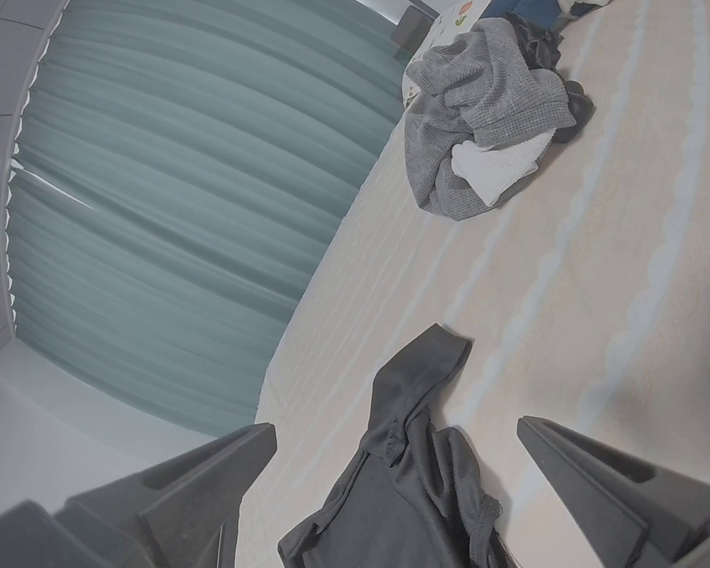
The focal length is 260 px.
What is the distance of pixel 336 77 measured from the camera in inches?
46.83

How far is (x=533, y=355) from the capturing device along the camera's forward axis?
0.481 feet

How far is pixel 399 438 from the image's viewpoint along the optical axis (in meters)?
0.21

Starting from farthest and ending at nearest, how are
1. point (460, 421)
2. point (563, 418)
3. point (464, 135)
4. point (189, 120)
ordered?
point (189, 120), point (464, 135), point (460, 421), point (563, 418)

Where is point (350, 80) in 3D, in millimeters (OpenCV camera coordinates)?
(-53, -1067, 1200)

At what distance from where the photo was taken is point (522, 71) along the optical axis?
6.33 inches

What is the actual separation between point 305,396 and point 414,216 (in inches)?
17.59

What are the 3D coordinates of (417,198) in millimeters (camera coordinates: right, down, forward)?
(86, -120, 357)

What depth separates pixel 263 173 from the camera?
1.35 metres

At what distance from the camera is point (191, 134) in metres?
1.21

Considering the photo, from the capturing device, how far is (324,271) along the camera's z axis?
102.7 centimetres

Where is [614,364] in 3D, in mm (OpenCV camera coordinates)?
(135, 42, 96)

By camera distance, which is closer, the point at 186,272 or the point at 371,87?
the point at 371,87

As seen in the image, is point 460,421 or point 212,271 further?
point 212,271

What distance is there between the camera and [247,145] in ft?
4.20

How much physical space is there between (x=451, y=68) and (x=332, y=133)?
1250 mm

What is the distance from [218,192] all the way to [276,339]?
988 mm

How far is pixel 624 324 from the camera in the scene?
0.10m

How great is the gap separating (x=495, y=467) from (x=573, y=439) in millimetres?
109

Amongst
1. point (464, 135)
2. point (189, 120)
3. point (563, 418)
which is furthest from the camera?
point (189, 120)

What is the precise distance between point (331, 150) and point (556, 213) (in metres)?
1.37

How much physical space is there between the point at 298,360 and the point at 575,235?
0.76 meters
